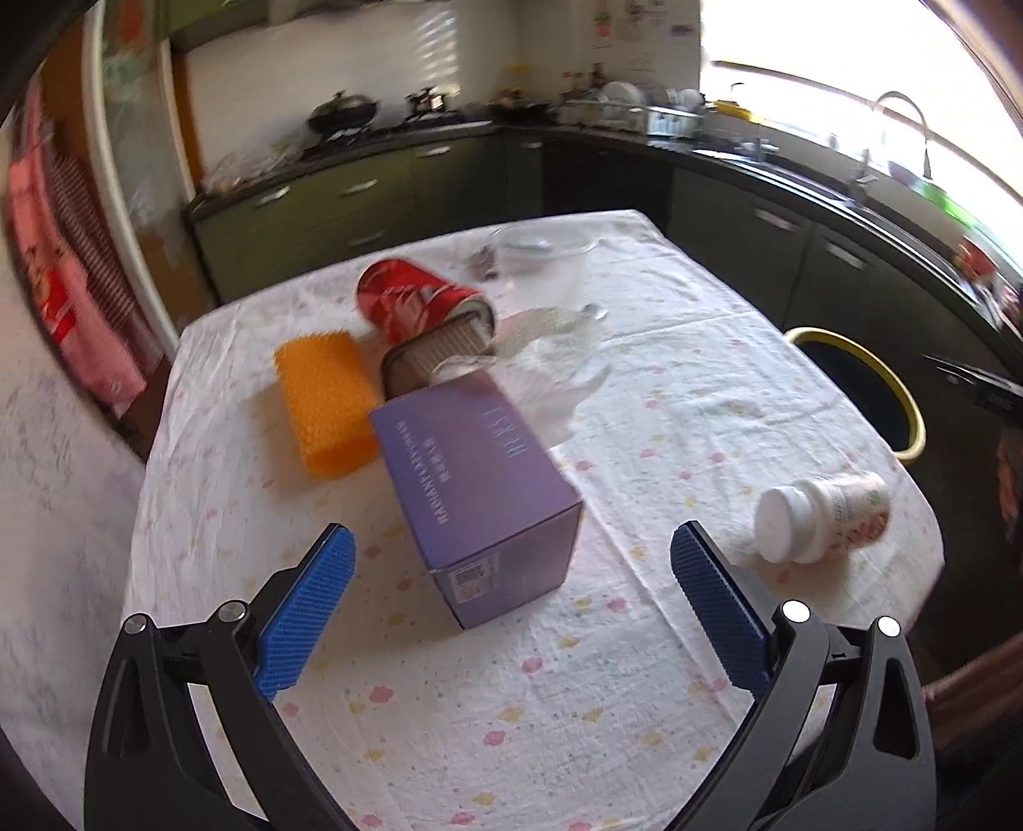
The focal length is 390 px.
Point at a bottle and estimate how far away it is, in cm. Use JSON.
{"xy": [815, 518], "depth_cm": 14.3}
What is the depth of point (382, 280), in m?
0.279
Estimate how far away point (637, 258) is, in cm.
42.1
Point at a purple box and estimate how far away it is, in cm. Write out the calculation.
Location: (491, 512)
Endpoints: (410, 525), (548, 456)
Size in pixels = sqrt((548 - 410)^2 + (525 - 456)^2) = 154 px
Physical size ≈ 5.1 cm
Depth = focal length * physical size / size in pixels = 390 * 5.1 / 154 = 12.9 cm
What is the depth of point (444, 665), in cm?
15.1
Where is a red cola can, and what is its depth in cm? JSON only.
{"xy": [399, 295], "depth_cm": 26.3}
